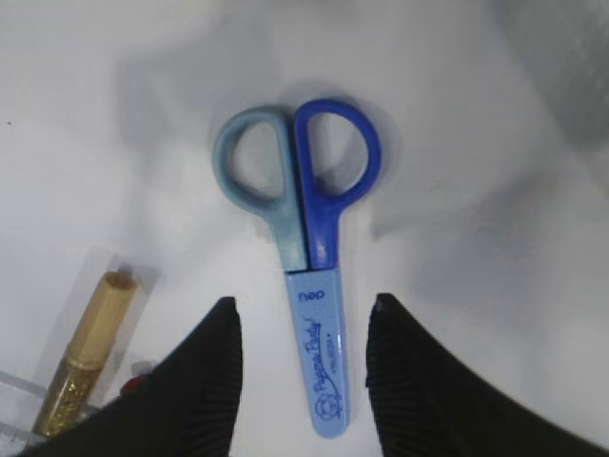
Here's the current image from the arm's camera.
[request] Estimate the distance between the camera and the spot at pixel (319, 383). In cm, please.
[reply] 16.5 cm
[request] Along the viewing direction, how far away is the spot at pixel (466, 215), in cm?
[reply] 15.4 cm
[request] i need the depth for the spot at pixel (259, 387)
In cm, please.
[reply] 17.3 cm
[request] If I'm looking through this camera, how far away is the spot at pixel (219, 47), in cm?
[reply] 14.2 cm
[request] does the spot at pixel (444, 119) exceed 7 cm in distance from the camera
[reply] Yes
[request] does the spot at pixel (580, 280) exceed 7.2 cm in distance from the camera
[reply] Yes
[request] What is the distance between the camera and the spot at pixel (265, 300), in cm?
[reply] 16.4 cm
